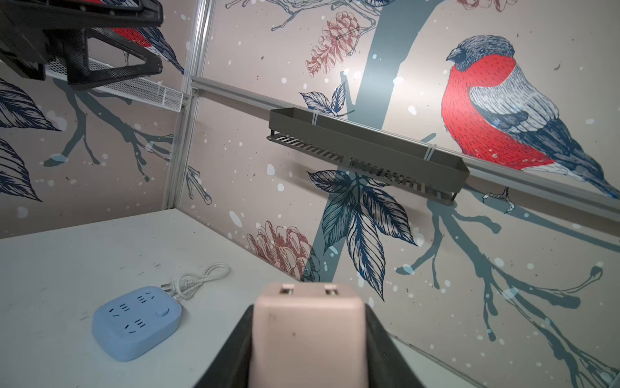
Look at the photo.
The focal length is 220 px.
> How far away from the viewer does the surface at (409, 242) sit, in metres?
0.546 metres
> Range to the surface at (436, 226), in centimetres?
52.1 centimetres
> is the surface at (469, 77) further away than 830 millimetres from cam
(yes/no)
No
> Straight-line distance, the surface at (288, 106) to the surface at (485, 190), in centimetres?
50.6 centimetres
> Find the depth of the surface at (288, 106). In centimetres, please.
59.1 centimetres
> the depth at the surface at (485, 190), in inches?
18.9 inches
